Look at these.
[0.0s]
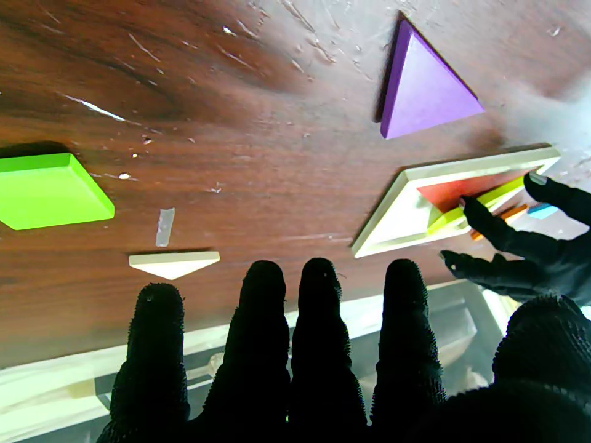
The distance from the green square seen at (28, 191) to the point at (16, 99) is 4.8 centimeters.
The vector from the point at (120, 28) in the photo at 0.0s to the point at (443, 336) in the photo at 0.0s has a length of 92.2 centimeters.
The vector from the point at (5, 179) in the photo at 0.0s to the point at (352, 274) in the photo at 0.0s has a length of 43.6 centimeters.
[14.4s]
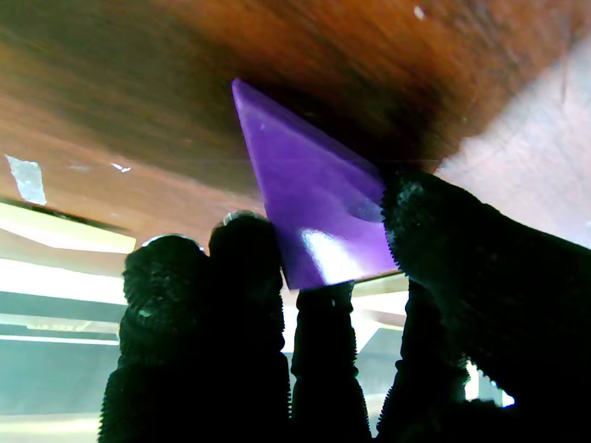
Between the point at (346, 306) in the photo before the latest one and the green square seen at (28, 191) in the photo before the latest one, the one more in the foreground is the green square seen at (28, 191) in the photo before the latest one.
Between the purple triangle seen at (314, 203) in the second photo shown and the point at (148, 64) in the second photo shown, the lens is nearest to the point at (148, 64) in the second photo shown.
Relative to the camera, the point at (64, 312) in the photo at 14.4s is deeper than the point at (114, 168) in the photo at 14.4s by 33.3 centimeters.
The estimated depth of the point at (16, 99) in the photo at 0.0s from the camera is 13.3 centimeters.
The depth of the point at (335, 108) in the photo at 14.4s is 6.6 centimeters.
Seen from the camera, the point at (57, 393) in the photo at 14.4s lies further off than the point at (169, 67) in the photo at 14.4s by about 36.3 centimeters.
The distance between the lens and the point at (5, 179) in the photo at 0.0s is 15.4 centimeters.
